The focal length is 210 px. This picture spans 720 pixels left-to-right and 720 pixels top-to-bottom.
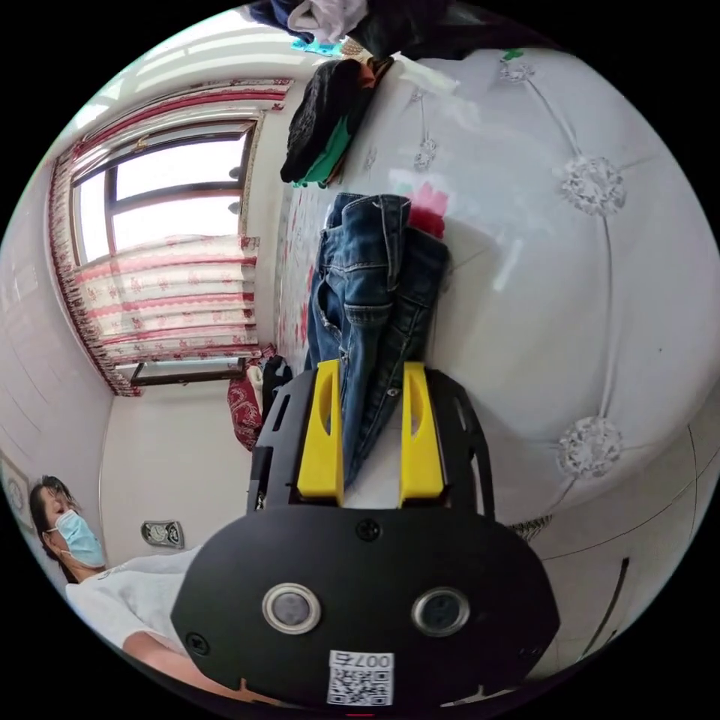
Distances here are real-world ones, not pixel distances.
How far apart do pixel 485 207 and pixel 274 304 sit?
2294 mm

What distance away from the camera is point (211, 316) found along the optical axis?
1842 mm

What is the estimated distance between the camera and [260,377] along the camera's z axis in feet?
4.368

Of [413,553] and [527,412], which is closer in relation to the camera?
[413,553]

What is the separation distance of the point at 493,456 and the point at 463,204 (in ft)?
0.532

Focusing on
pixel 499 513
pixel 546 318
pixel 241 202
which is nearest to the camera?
pixel 546 318

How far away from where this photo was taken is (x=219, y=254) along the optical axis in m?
1.448

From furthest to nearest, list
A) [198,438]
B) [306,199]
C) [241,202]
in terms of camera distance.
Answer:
[198,438] → [241,202] → [306,199]

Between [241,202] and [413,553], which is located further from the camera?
[241,202]

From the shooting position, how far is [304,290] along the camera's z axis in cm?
66.6

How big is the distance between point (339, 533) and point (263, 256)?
2136 mm

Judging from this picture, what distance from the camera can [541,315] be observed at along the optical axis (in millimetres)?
76

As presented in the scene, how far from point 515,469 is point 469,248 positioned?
135mm

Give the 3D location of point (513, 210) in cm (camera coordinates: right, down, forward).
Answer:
(8.1, -8.5, 7.5)

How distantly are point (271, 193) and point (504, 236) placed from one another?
1.960 m

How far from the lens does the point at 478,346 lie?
11.4 centimetres

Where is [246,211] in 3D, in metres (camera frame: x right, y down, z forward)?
(-0.938, -1.279, 1.287)

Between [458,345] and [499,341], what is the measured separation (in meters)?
0.030

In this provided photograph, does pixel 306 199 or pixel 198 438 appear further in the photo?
pixel 198 438

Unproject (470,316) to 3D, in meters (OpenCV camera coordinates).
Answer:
(0.068, -0.032, 0.118)

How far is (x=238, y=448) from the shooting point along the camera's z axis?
2.122 meters

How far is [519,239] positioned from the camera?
7.8 centimetres

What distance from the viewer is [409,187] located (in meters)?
0.149
